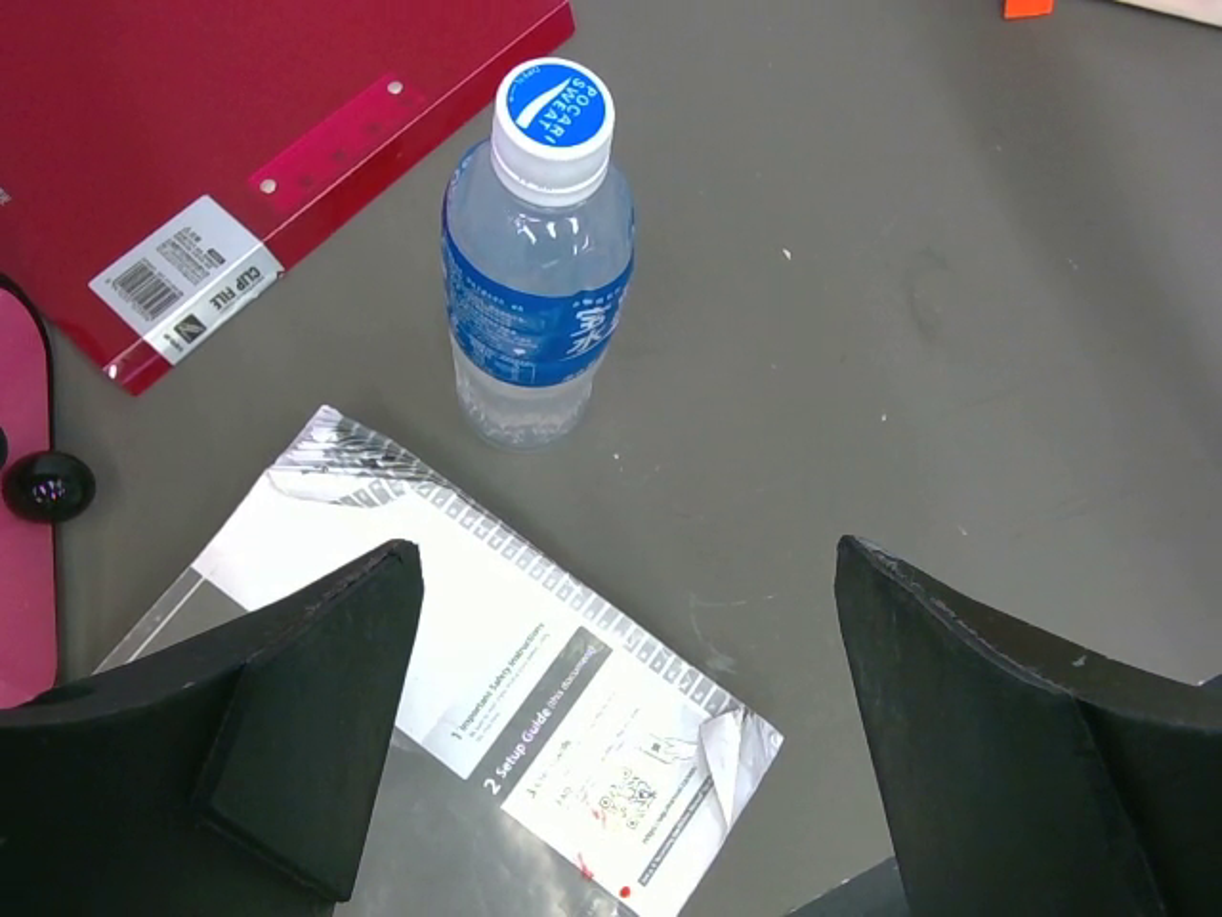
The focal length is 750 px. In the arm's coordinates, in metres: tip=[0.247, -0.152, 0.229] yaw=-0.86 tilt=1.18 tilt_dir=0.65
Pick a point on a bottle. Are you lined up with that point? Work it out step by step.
Bottle: pixel (537, 211)
Going straight down, the gripper lands at: (563, 634)
Gap right in the picture ≈ -0.021 m
Gap up in the picture ≈ 0.094 m
Picture right, in the arm's axes = (cos(yaw), sin(yaw)) = (cos(-0.86), sin(-0.86)) = (0.652, -0.758)
Picture up, in the arm's axes = (-sin(yaw), cos(yaw)) = (0.758, 0.652)
Move = gap right · picture right + gap up · picture up = -0.021 · (0.652, -0.758) + 0.094 · (0.758, 0.652) = (0.058, 0.077) m
Target = tip + move = (0.247, -0.152) + (0.058, 0.077) = (0.305, -0.075) m
Distance to move = √(0.058² + 0.077²) = 0.096 m
Lined up (within 0.02 m)? 0.096 ≥ 0.02, so no
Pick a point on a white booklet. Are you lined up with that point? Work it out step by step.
White booklet: pixel (558, 711)
Going straight down, the gripper lands at: (563, 634)
Gap right in the picture ≈ -0.001 m
Gap up in the picture ≈ -0.033 m
Picture right, in the arm's axes = (cos(yaw), sin(yaw)) = (cos(-0.86), sin(-0.86)) = (0.652, -0.758)
Picture up, in the arm's axes = (-sin(yaw), cos(yaw)) = (0.758, 0.652)
Move = gap right · picture right + gap up · picture up = -0.001 · (0.652, -0.758) + (-0.033) · (0.758, 0.652) = (-0.026, -0.021) m
Target = tip + move = (0.247, -0.152) + (-0.026, -0.021) = (0.221, -0.173) m
Distance to move = √((-0.026)² + (-0.021)²) = 0.033 m
Lined up (within 0.02 m)? 0.033 ≥ 0.02, so no
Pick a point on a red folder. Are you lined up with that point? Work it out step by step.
Red folder: pixel (193, 142)
Going straight down, the gripper lands at: (563, 634)
Gap right in the picture ≈ -0.195 m
Gap up in the picture ≈ 0.240 m
Picture right, in the arm's axes = (cos(yaw), sin(yaw)) = (cos(-0.86), sin(-0.86)) = (0.652, -0.758)
Picture up, in the arm's axes = (-sin(yaw), cos(yaw)) = (0.758, 0.652)
Move = gap right · picture right + gap up · picture up = -0.195 · (0.652, -0.758) + 0.240 · (0.758, 0.652) = (0.055, 0.304) m
Target = tip + move = (0.247, -0.152) + (0.055, 0.304) = (0.302, 0.152) m
Distance to move = √(0.055² + 0.304²) = 0.309 m
Lined up (within 0.02 m)? 0.309 ≥ 0.02, so no
